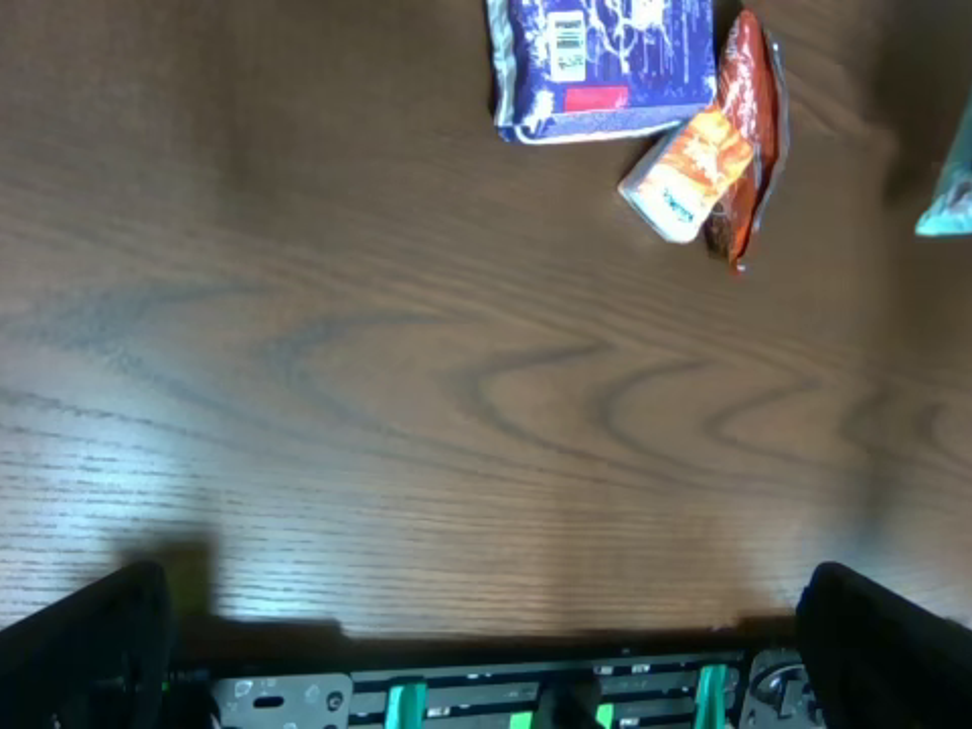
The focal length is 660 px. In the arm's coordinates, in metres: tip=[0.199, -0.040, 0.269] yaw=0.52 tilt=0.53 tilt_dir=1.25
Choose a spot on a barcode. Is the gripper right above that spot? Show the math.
Barcode: pixel (574, 31)
Going straight down, the gripper lands at: (268, 373)
Error right in the image ≈ 0.151 m
Error up in the image ≈ 0.179 m
Image right, in the arm's axes = (cos(yaw), sin(yaw)) = (cos(0.52), sin(0.52)) = (0.868, 0.497)
Image up, in the arm's axes = (-sin(yaw), cos(yaw)) = (-0.497, 0.868)
Move = error right · image right + error up · image up = 0.151 · (0.868, 0.497) + 0.179 · (-0.497, 0.868) = (0.042, 0.230) m
Target = tip + move = (0.199, -0.040) + (0.042, 0.230) = (0.241, 0.190) m
Distance to move = √(0.042² + 0.230²) = 0.234 m
Lined up (within 0.02 m)? 0.234 ≥ 0.02, so no
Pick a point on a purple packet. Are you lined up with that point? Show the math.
Purple packet: pixel (606, 61)
Going straight down, the gripper lands at: (268, 373)
Error right in the image ≈ 0.170 m
Error up in the image ≈ 0.166 m
Image right, in the arm's axes = (cos(yaw), sin(yaw)) = (cos(0.52), sin(0.52)) = (0.868, 0.497)
Image up, in the arm's axes = (-sin(yaw), cos(yaw)) = (-0.497, 0.868)
Move = error right · image right + error up · image up = 0.170 · (0.868, 0.497) + 0.166 · (-0.497, 0.868) = (0.065, 0.229) m
Target = tip + move = (0.199, -0.040) + (0.065, 0.229) = (0.264, 0.189) m
Distance to move = √(0.065² + 0.229²) = 0.238 m
Lined up (within 0.02 m)? 0.238 ≥ 0.02, so no
